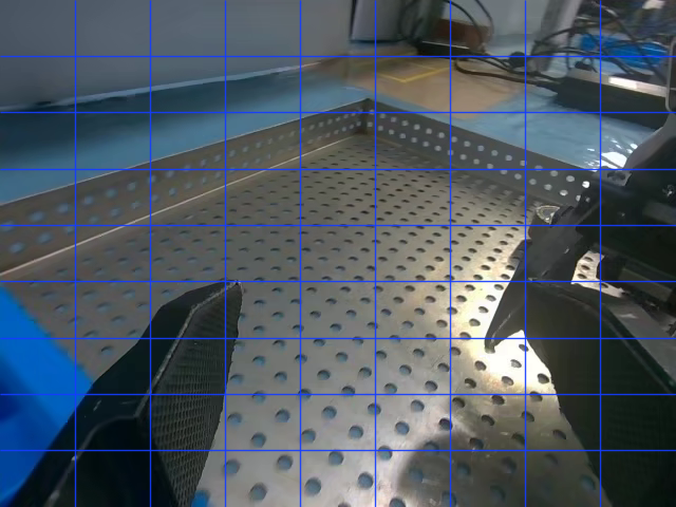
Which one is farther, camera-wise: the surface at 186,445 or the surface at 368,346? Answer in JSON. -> {"value": "surface at 368,346"}
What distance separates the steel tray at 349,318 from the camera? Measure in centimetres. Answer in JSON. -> {"value_cm": 23.4}
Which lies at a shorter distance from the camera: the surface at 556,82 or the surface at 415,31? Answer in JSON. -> {"value": "surface at 556,82"}
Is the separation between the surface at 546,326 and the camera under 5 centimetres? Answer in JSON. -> {"value": false}
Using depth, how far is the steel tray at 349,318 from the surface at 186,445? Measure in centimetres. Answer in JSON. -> {"value_cm": 16.8}
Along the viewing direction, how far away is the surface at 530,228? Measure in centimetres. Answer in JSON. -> {"value_cm": 32.4}
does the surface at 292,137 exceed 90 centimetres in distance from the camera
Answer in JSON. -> {"value": false}
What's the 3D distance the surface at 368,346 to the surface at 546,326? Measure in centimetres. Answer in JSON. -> {"value_cm": 13.5}
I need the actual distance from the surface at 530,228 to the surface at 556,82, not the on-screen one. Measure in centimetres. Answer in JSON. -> {"value_cm": 58.2}
